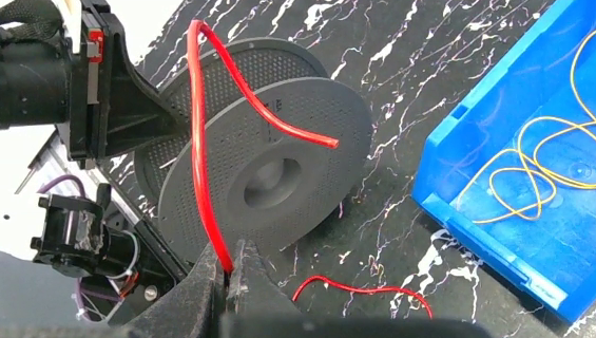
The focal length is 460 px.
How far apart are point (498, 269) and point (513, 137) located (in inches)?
5.30

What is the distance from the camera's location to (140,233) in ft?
1.977

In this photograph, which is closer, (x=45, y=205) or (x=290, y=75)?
(x=290, y=75)

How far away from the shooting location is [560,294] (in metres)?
0.338

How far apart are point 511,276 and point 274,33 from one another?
433 mm

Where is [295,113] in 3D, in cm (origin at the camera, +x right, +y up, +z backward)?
(-0.3, 4.0, -33.8)

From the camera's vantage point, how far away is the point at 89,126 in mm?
291

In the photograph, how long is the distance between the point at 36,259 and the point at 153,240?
0.153 m

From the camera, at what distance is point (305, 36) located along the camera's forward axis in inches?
24.25

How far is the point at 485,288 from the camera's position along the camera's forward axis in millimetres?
411

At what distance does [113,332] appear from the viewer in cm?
3.4

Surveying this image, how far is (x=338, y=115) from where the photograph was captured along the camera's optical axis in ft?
1.193

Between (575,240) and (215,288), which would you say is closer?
(215,288)

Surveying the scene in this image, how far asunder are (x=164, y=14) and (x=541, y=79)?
594 millimetres

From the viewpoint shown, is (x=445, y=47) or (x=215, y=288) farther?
(x=445, y=47)

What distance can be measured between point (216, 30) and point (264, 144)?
0.414 m

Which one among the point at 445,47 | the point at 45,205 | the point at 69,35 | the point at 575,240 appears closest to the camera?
the point at 69,35

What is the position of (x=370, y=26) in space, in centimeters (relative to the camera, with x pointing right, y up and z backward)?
(8.6, 17.2, -57.6)

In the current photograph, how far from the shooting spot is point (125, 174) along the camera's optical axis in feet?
2.183

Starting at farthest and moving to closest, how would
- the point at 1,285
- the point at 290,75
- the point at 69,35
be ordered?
the point at 1,285
the point at 290,75
the point at 69,35

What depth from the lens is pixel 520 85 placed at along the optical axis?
1.289 feet

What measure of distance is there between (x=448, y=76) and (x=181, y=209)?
0.327 meters

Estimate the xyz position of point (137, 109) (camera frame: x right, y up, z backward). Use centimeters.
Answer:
(-11.5, 4.2, -32.0)
